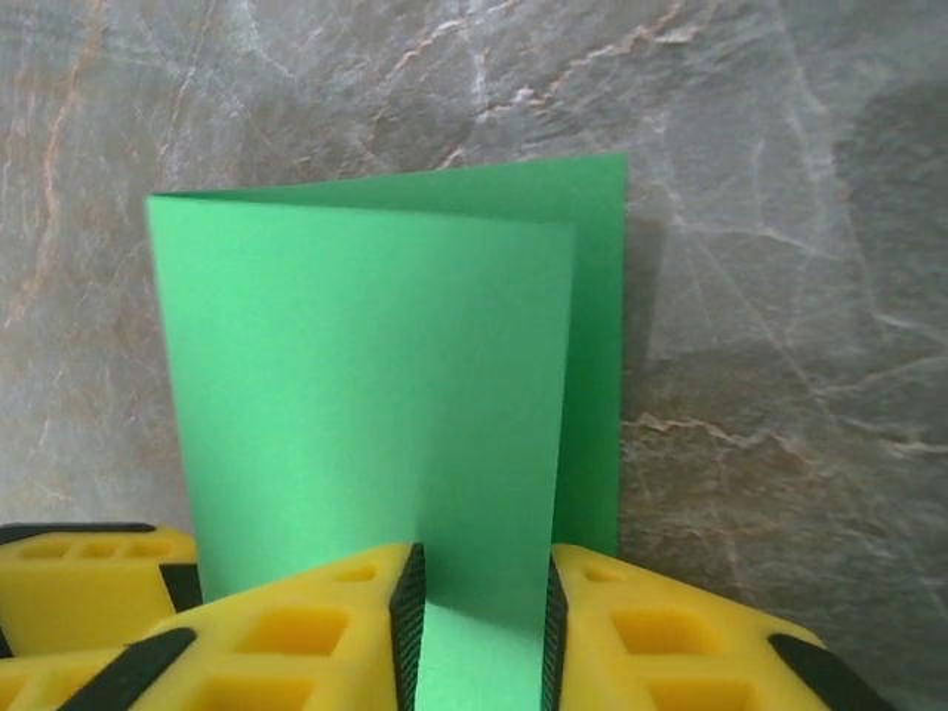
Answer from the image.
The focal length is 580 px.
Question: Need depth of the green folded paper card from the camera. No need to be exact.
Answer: It's 8cm away.

